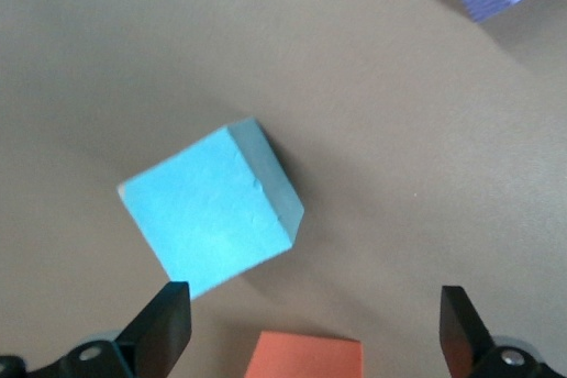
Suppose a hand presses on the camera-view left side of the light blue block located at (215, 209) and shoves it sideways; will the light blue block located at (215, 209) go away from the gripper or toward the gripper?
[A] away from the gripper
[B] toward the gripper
[B]
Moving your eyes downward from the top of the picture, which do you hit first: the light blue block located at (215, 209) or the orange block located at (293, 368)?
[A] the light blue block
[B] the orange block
[A]
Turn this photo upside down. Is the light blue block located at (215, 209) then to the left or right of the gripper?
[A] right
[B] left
[A]
